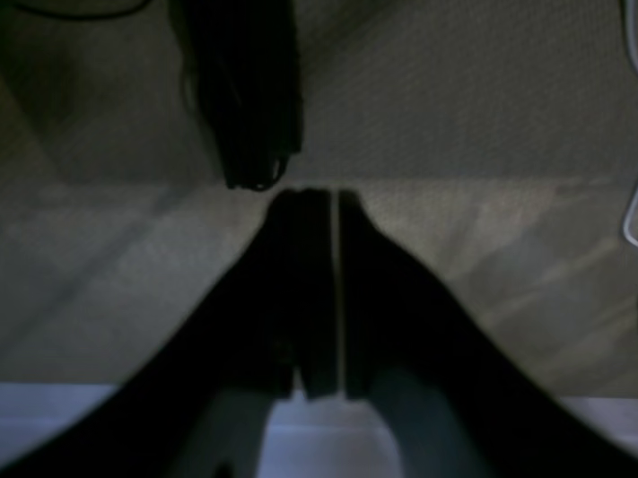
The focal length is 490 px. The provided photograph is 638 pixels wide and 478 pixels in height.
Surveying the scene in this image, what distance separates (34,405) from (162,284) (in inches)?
24.30

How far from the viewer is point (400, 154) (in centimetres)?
68.9

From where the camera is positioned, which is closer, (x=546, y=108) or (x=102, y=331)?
(x=546, y=108)

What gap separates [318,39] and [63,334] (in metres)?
0.839

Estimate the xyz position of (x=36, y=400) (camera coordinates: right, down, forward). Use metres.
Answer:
(-0.711, 0.408, 1.234)

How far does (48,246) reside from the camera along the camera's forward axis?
862 millimetres

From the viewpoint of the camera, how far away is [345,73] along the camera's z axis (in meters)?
0.612

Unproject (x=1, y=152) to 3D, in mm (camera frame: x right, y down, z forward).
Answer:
(-461, -124, 731)

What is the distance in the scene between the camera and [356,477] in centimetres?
116.2

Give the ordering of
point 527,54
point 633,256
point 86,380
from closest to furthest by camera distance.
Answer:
point 527,54 < point 633,256 < point 86,380

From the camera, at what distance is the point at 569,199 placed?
0.731 m

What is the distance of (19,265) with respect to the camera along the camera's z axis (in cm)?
90.2

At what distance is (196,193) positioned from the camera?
770mm

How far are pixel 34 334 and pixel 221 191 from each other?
60.1 centimetres

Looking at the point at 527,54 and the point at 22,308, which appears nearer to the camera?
the point at 527,54

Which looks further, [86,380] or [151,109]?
[86,380]

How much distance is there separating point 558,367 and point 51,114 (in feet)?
3.461

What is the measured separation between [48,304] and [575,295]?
1.006 m

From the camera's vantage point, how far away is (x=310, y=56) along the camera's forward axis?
59.7cm

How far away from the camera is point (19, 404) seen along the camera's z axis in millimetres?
1223

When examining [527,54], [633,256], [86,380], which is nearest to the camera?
[527,54]

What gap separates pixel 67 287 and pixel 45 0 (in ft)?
1.758

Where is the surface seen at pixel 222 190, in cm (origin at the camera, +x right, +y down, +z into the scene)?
(-14.7, -7.3, 76.5)
